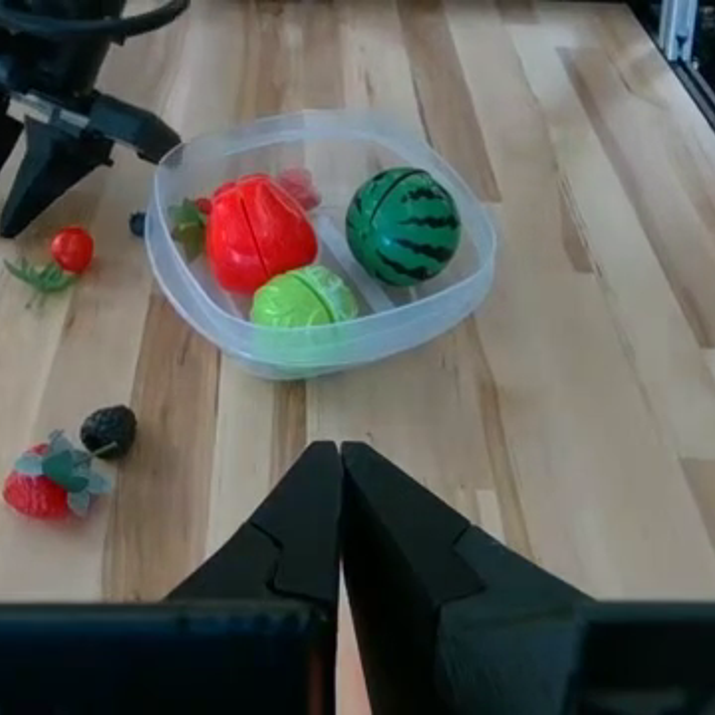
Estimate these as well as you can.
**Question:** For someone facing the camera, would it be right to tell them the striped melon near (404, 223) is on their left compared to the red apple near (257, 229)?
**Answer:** Yes

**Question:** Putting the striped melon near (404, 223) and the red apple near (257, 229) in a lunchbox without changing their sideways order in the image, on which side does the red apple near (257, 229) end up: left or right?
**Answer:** Left

